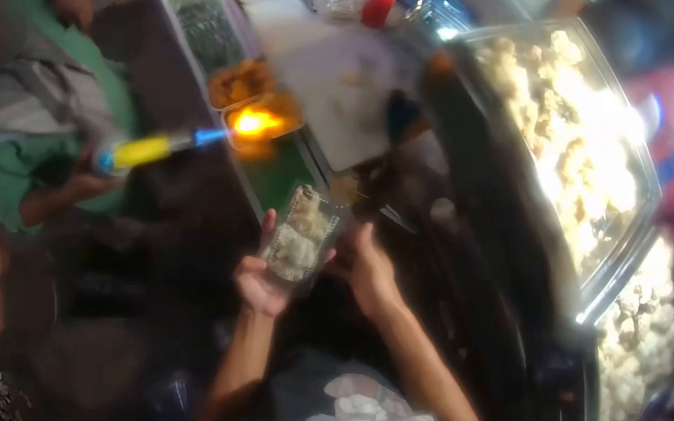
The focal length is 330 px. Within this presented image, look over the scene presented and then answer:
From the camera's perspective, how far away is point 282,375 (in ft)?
1.36

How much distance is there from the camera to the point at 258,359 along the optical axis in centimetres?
47.0

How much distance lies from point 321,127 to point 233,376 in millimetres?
487

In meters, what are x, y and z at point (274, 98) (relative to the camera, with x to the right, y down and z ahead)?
(-0.125, -0.232, 0.641)

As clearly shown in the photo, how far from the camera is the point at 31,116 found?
1.269ft

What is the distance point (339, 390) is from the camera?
376mm

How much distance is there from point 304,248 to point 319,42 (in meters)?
0.49

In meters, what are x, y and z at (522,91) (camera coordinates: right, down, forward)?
(0.284, -0.178, 0.417)

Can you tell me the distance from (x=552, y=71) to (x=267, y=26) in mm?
613

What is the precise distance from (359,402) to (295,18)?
77.1 cm

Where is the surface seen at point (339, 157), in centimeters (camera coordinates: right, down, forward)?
(0.7, -10.4, 64.1)

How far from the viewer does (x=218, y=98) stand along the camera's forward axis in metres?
0.62

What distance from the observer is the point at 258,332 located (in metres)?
0.48

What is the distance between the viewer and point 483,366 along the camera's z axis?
1.959ft

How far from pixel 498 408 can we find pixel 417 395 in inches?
14.82

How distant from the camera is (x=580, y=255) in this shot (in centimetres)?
42.6

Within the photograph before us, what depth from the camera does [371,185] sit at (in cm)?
64.0
